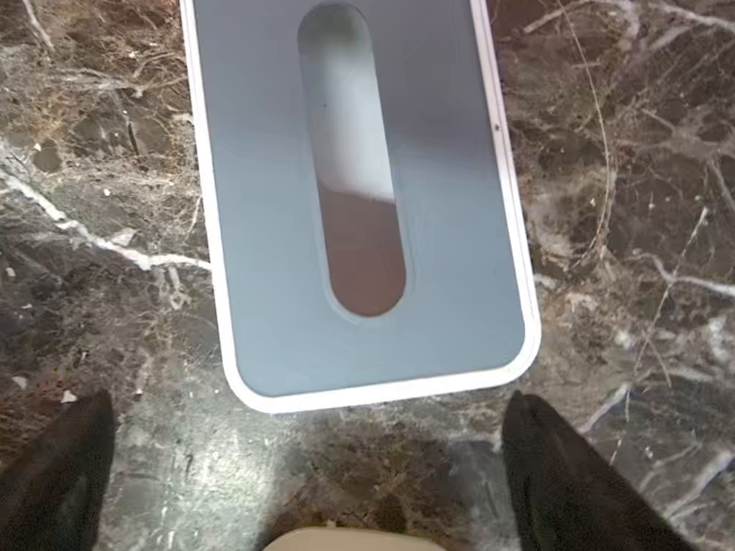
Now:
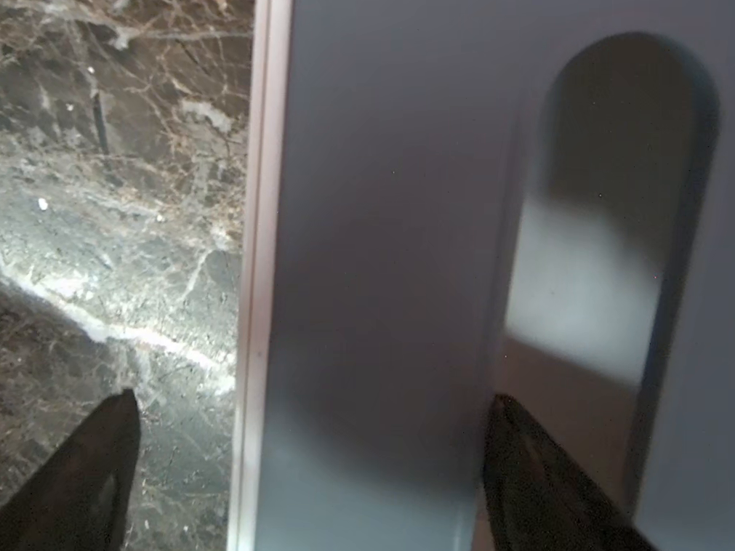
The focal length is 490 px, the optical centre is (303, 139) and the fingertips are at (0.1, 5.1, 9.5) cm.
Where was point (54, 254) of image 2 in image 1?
[116, 220]
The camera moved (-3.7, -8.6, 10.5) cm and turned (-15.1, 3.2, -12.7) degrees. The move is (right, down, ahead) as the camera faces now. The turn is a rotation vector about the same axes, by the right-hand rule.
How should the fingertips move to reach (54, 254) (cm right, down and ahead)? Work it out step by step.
Match in image 1: (116, 220)
Lens distortion: small
Without the rotation = (116, 220) rotated by (15.1, -3.2, 12.7) degrees = (84, 44)
Disparity in y = 44 − 254 = -210 px
Pixels from centre = 44 − 139 = -95 px
Depth = (focal length × move down − pixels from centre × move ahead) / disparity = (490 × (-8.6) − (-95) × 10.5) / (-210) = (-4214 − (-997.5)) / (-210) = -3216.5 / (-210) = 15.3 cm
Right of the camera ≈ -7.8 cm
Down from the camera ≈ 3.3 cm
From the fingertips = (right, down, depth) − fingertips = (-7.8, 3.3, 15.3) − (0.1, 5.1, 9.5) = (-7.9, -1.8, 5.8) cm
Would closing now pinch that exact spot? no
